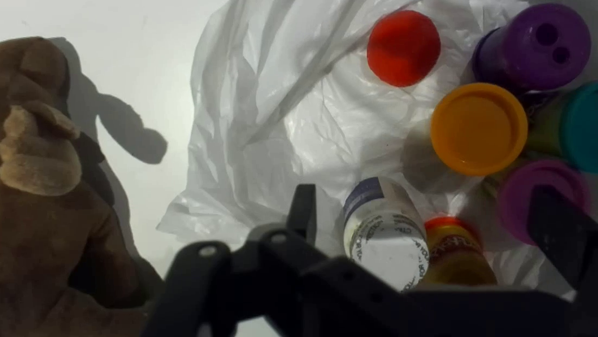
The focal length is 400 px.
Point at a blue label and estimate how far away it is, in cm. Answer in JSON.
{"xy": [367, 192], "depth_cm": 24.3}
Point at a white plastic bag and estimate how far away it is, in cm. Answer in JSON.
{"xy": [302, 121], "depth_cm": 26.7}
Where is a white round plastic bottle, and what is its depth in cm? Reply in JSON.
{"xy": [384, 239], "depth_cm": 19.8}
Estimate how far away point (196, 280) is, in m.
0.095
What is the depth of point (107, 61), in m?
0.268
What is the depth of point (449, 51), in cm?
25.9
